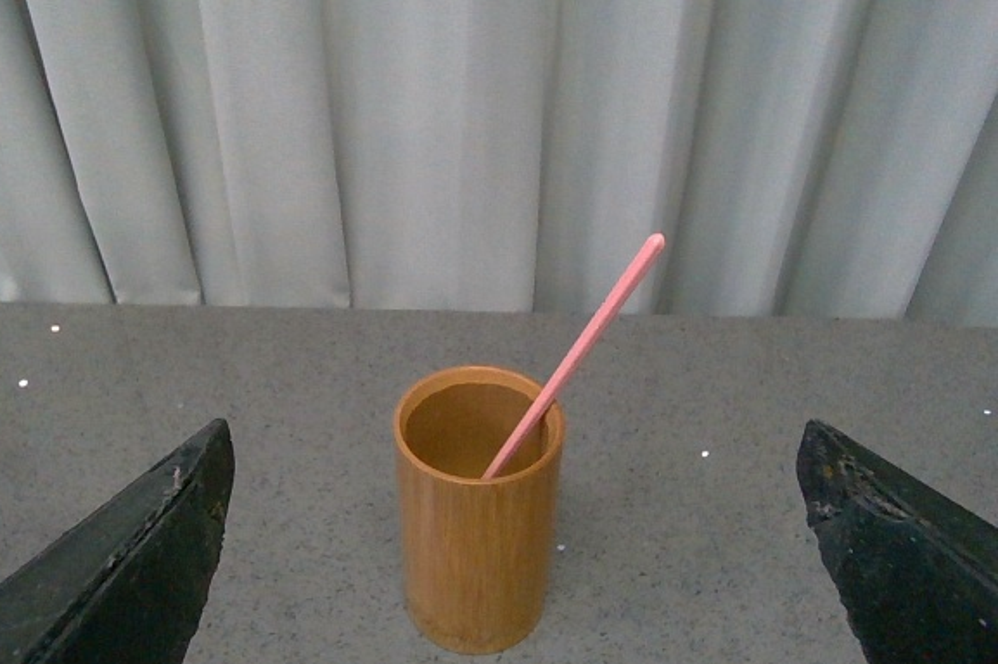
1. Range to the cup at x=476, y=535? Use centimeters. Tell me briefly.
The depth of the cup at x=476, y=535 is 31.1 centimeters.
2. Report the longest visible dimension of the cup at x=476, y=535. Use centimeters. Tell me briefly.
A ruler laid along the cup at x=476, y=535 would read about 14.7 centimeters.
3. Does the cup at x=476, y=535 stretch wider than 10 centimeters?
no
